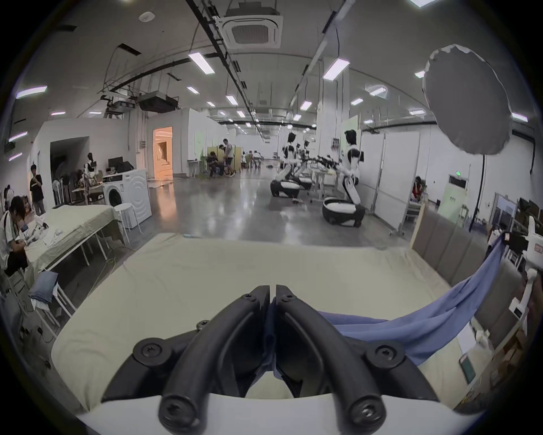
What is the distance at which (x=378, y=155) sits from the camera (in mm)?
2829

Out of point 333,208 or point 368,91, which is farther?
point 368,91

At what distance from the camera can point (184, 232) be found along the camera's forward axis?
200.7 centimetres

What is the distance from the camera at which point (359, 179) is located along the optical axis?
3.730 meters

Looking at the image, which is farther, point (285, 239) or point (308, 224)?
point (308, 224)

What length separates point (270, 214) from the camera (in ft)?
9.496

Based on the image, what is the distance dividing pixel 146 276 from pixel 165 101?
22.985 feet

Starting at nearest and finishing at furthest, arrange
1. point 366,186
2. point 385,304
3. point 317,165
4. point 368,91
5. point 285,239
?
point 385,304 < point 285,239 < point 366,186 < point 317,165 < point 368,91

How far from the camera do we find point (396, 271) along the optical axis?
29.41 inches

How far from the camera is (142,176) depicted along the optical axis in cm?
195.6

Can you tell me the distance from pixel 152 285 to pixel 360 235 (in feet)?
8.308

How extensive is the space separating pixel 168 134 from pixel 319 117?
256.41 inches

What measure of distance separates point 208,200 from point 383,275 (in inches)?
138.20

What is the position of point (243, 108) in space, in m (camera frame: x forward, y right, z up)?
(6.903, -1.417, 5.598)

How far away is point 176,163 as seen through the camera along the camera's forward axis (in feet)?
19.983

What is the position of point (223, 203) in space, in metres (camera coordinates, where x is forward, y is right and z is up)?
(3.329, -1.022, 0.324)

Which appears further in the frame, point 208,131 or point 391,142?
point 208,131

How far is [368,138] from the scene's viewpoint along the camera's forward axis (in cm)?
311.2

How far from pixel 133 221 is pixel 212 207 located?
1.552 m

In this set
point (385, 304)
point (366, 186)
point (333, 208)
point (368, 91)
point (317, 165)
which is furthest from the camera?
point (368, 91)

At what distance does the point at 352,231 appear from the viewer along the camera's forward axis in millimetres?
2369

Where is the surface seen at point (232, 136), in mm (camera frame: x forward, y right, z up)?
(7187, -1926, 4040)

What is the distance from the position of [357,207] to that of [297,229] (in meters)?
1.082
